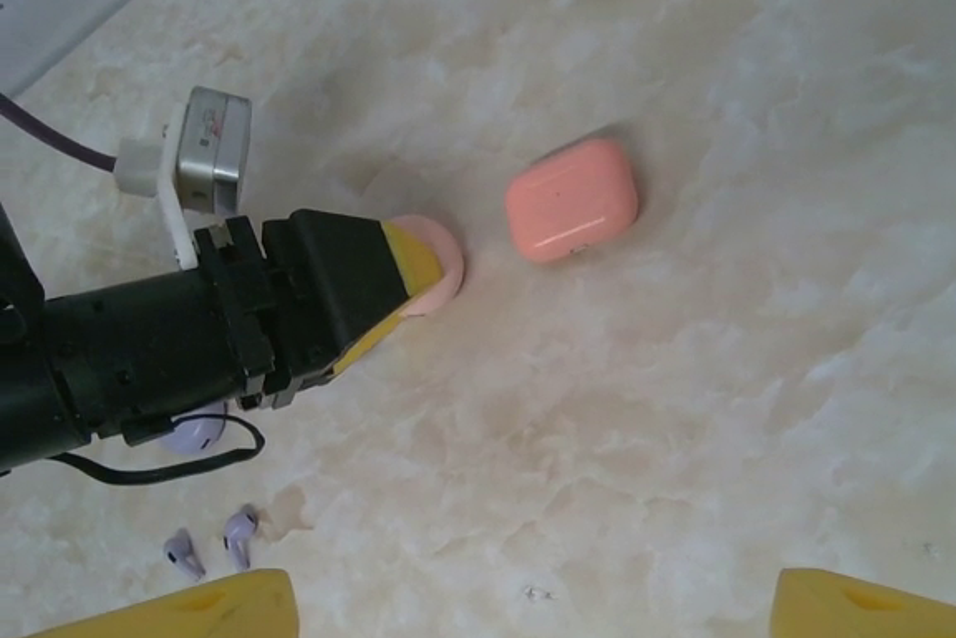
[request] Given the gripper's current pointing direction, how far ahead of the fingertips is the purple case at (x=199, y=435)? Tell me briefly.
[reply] About 26 cm along the axis.
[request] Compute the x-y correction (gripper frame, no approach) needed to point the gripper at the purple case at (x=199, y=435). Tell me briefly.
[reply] It's 19 cm to the left and 14 cm down.
